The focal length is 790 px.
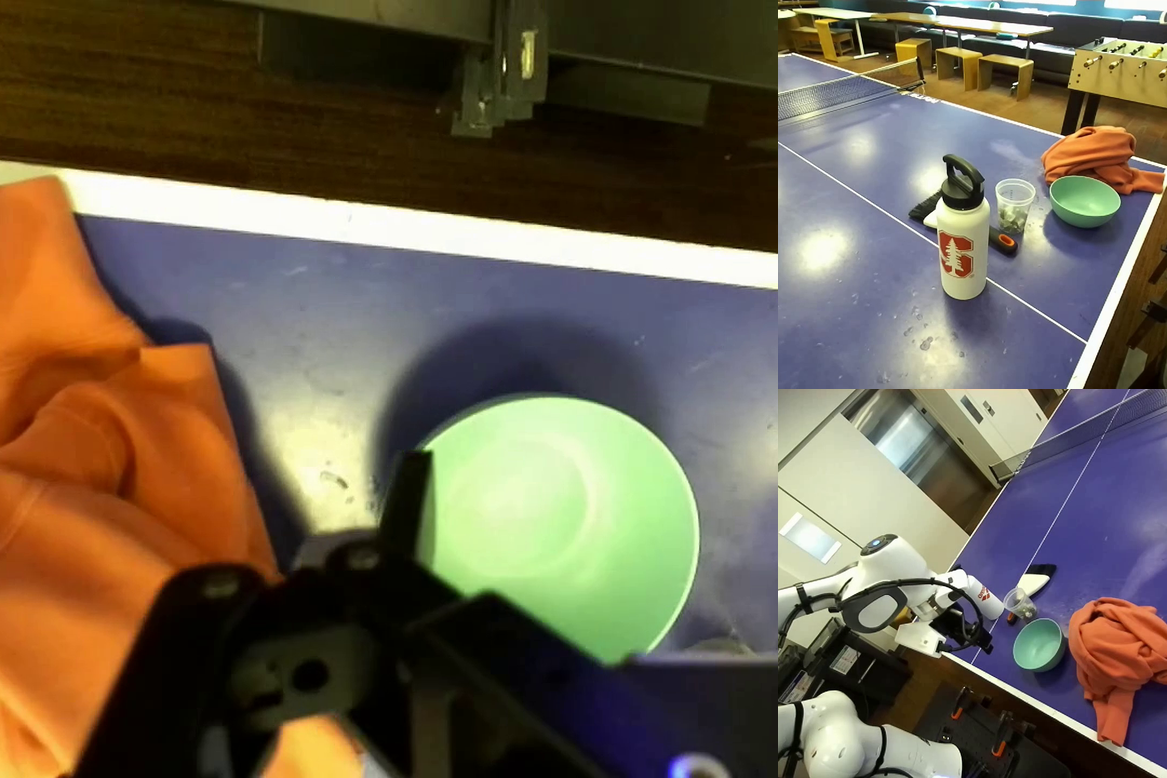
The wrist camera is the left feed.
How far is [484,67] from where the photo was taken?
0.387 m

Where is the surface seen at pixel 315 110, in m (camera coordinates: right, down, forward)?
(-0.098, -0.380, 1.109)

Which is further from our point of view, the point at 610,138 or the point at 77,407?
the point at 610,138

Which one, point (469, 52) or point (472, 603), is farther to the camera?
point (469, 52)

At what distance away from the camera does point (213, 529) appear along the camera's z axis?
37.3 centimetres

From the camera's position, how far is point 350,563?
0.376 feet

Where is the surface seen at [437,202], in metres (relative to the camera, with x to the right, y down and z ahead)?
(0.072, -0.272, 1.158)

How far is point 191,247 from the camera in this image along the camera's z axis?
410 millimetres

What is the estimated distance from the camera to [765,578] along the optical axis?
1.590ft

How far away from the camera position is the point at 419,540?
5.04 inches

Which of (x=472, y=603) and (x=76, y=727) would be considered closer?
(x=472, y=603)

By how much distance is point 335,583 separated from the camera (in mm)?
112

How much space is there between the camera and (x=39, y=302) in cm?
38.5

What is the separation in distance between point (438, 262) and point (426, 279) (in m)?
0.011

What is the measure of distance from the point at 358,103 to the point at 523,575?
82.9 centimetres

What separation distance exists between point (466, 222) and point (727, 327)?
0.166m

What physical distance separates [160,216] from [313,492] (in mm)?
163

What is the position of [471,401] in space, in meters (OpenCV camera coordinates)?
(0.046, 0.008, 0.441)

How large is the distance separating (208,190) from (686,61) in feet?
0.777

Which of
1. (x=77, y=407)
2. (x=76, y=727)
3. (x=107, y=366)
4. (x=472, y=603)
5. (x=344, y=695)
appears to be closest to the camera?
(x=472, y=603)

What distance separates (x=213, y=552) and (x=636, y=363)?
24.8 centimetres

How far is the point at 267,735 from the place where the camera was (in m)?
0.114

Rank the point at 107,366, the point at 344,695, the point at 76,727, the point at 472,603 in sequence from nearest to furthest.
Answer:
1. the point at 472,603
2. the point at 344,695
3. the point at 76,727
4. the point at 107,366
